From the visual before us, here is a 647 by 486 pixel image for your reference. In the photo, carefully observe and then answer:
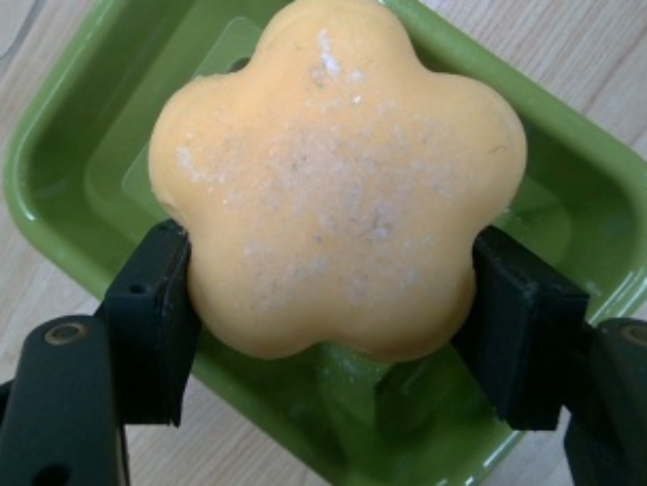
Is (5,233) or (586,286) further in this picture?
(5,233)

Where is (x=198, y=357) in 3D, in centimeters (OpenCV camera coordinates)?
(-2.9, 2.6, 10.3)

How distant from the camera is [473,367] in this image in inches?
3.49

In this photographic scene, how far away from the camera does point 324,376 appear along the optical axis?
0.123 m

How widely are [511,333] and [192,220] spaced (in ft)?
0.182

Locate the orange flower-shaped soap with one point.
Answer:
(335,169)

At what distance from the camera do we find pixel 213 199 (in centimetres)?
7.6

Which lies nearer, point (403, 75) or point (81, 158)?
point (403, 75)

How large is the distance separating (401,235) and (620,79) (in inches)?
3.69

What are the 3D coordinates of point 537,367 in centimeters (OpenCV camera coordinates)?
(3.3, 1.9, 7.5)

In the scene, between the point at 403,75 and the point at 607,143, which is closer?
the point at 403,75

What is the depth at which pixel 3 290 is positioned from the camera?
136 millimetres

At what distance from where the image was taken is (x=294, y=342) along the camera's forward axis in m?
0.079

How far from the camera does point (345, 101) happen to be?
7.4 cm

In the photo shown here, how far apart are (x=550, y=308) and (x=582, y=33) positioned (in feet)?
0.305

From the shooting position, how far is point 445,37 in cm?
9.5

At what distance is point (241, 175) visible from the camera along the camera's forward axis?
0.075 metres

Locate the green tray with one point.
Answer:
(69, 126)

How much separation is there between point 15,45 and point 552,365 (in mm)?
161
